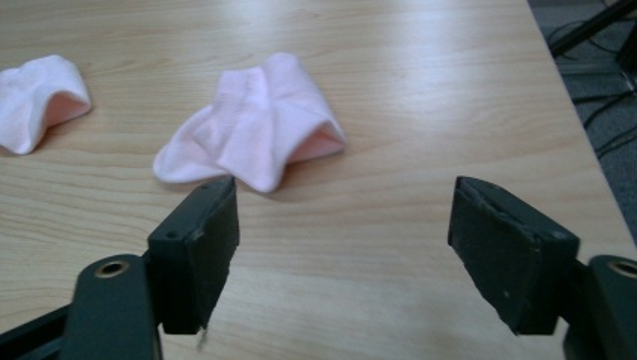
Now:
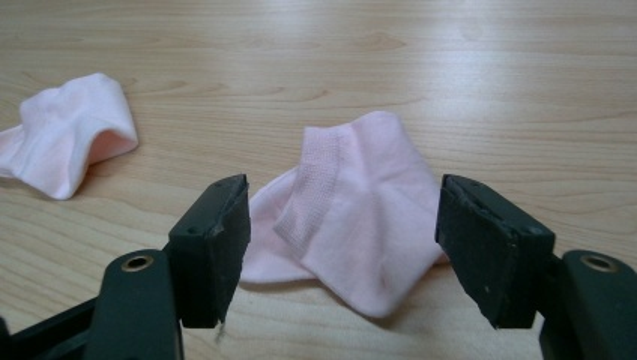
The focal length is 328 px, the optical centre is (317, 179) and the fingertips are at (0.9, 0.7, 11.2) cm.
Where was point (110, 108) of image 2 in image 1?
[65, 80]
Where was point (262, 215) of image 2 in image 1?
[186, 136]
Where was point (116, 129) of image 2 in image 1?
[70, 94]
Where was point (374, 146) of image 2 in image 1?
[275, 77]
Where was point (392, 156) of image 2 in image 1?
[288, 82]
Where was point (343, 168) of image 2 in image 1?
[250, 95]
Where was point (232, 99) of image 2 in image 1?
[173, 68]
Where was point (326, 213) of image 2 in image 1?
[235, 126]
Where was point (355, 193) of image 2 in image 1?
[258, 110]
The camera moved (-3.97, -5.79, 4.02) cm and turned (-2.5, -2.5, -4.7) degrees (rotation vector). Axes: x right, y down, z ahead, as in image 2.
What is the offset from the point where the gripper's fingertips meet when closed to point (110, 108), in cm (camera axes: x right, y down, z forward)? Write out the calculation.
Same point in image 1: (65, 80)
Lens distortion: small
With the camera's turn undone = (65, 80) rotated by (2.5, 2.5, 4.7) degrees = (93, 48)
Parallax in y = 48 - 108 = -60 px
Pixels from centre = 48 - 179 = -131 px
Depth = (focal length · move down - pixels from centre · move ahead) / parallax = (328 · (-5.79) - (-131) · 4.02) / (-60) = (-1899.12 - (-526.62)) / (-60) = -1372.5 / (-60) = 22.9 cm
Right of the camera ≈ -14.7 cm
Down from the camera ≈ -5.0 cm
Offset = (right, down, depth) - fingertips = (-14.7, -5.0, 22.9) - (0.9, 0.7, 11.2) = (-15.6, -5.7, 11.7) cm
Between the fingers? no
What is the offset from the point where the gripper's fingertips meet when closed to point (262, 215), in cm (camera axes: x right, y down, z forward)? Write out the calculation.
Same point in image 1: (186, 136)
Lens distortion: small
With the camera's turn undone = (186, 136) rotated by (2.5, 2.5, 4.7) degrees = (206, 112)
Parallax in y = 112 - 215 = -103 px
Pixels from centre = 112 - 179 = -67 px
Depth = (focal length · move down - pixels from centre · move ahead) / parallax = (328 · (-5.79) - (-67) · 4.02) / (-103) = (-1899.12 - (-269.34)) / (-103) = -1629.78 / (-103) = 15.8 cm
Right of the camera = (x - centre x) · depth / focal length = (262 - 317) · 15.8 / 328 = -2.6 cm
Down from the camera = (y - centre y) · depth / focal length = (215 - 179) · 15.8 / 328 = 1.7 cm
Offset = (right, down, depth) - fingertips = (-2.6, 1.7, 15.8) - (0.9, 0.7, 11.2) = (-3.5, 1.0, 4.6) cm
Between the fingers? no
